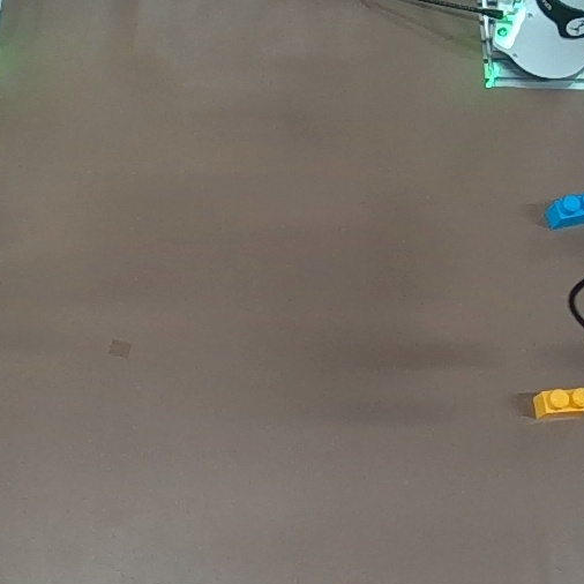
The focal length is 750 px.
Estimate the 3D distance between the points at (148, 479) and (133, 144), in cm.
54.2
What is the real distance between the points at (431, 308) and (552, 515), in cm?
33.3
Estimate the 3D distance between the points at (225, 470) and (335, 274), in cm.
34.3
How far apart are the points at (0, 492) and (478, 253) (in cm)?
79.0
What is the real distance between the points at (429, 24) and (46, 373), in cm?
87.2
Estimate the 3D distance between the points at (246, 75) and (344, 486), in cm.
68.9
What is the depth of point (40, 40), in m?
1.29
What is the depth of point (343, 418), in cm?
108.1
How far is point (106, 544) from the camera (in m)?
1.02
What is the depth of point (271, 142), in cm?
122.4
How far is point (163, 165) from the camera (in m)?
1.21
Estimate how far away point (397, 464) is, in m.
1.05
